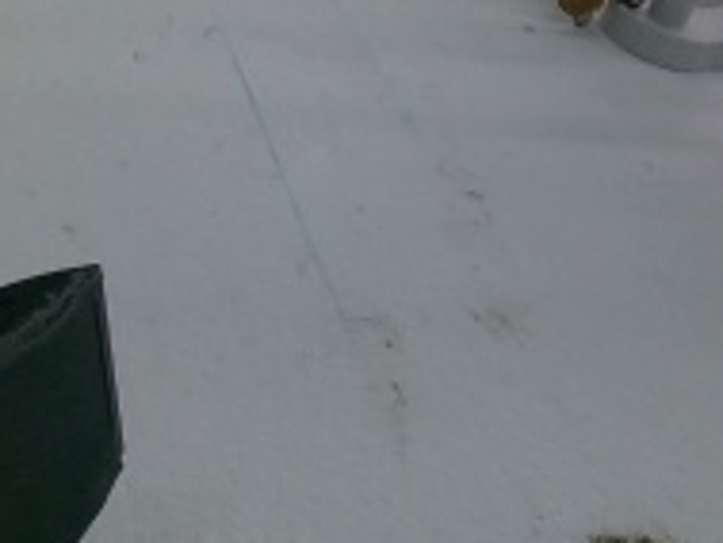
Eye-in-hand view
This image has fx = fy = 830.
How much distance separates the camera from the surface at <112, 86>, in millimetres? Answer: 265 mm
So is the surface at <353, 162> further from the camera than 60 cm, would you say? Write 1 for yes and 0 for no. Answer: 0
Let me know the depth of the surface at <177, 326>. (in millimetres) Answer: 200 mm
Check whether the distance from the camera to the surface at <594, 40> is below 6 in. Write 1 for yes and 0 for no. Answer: 0
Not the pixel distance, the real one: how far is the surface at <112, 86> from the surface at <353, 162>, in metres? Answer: 0.079 m
